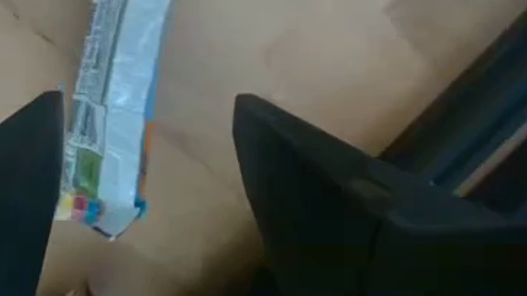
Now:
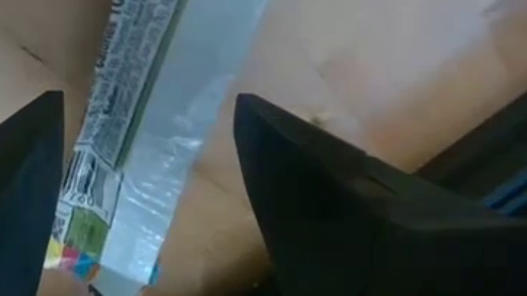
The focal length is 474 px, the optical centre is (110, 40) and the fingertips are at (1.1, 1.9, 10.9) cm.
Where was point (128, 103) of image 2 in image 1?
[105, 58]
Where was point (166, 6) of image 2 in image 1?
out of view
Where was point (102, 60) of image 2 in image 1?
[89, 30]
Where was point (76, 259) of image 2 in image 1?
[85, 209]
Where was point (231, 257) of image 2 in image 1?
[227, 236]
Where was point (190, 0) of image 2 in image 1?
out of view
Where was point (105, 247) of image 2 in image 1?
[100, 178]
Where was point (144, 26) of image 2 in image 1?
[112, 2]
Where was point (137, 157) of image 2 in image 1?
[113, 91]
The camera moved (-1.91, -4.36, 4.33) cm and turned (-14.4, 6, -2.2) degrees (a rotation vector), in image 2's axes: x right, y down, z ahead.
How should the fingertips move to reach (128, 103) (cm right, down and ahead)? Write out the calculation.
Same point in image 1: (105, 58)
Lens distortion: small
Corrected for the turn = (105, 58) rotated by (14.4, -6, 2.2) degrees = (56, -64)
Disparity in y = -64 − 103 = -167 px
Pixels from centre = -64 − 40 = -104 px
Depth = (focal length × move down − pixels from centre × move ahead) ÷ disparity = (474 × (-4.36) − (-104) × 4.33) ÷ (-167) = (-2066.64 − (-450.32)) ÷ (-167) = -1616.32 ÷ (-167) = 9.7 cm
Right of the camera = (x − centre x) × depth ÷ focal length = (128 − 110) × 9.7 ÷ 474 = 0.4 cm
Down from the camera = (y − centre y) × depth ÷ focal length = (103 − 40) × 9.7 ÷ 474 = 1.3 cm
Offset = (right, down, depth) − fingertips = (0.4, 1.3, 9.7) − (1.1, 1.9, 10.9) = (-0.7, -0.6, -1.2) cm
Between the fingers? yes
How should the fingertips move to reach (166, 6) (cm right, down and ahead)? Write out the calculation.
Same point in image 1: out of view, so can't triangulate
Depth ≈ 9.6 cm
Right of the camera = (x − centre x) × depth ÷ focal length = (166 − 110) × 9.6 ÷ 474 = 1.1 cm
Down from the camera = (y − centre y) × depth ÷ focal length = (6 − 40) × 9.6 ÷ 474 = -0.7 cm
Offset = (right, down, depth) − fingertips = (1.1, -0.7, 9.6) − (1.1, 1.9, 10.9) = (0.0, -2.6, -1.3) cm
Between the fingers? no
